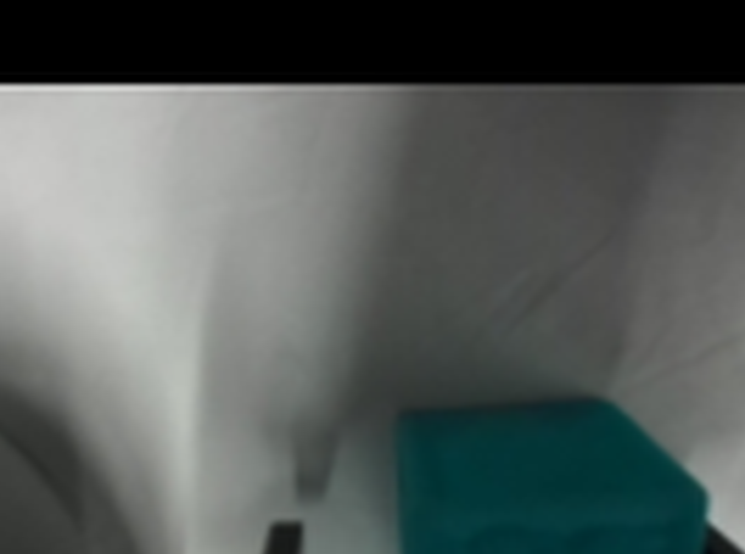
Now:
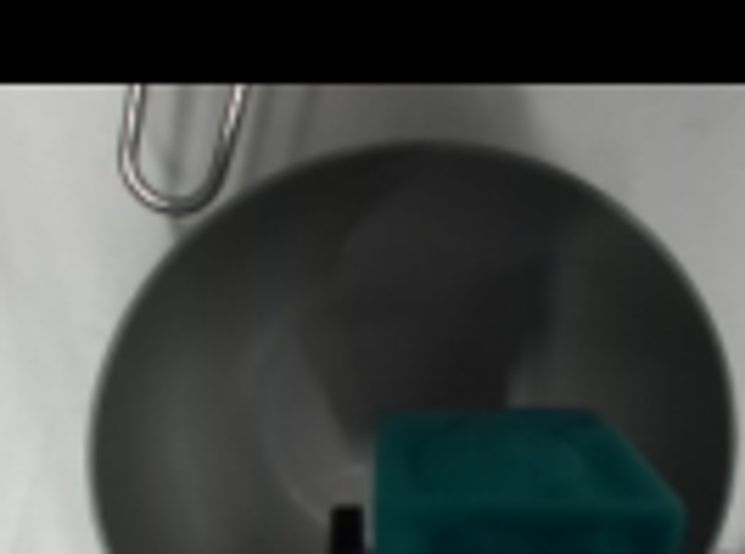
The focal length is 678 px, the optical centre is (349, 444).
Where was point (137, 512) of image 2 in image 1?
out of view
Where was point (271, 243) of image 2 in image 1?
out of view
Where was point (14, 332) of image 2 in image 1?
out of view
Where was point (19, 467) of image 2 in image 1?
out of view
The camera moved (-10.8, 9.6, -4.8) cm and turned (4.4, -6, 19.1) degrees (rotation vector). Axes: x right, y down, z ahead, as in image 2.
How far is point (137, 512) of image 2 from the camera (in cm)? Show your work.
In image 1: out of view, so can't triangulate
Depth by eye ≈ 19.7 cm
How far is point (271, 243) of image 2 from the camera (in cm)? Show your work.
In image 1: out of view, so can't triangulate
Depth by eye ≈ 19.1 cm
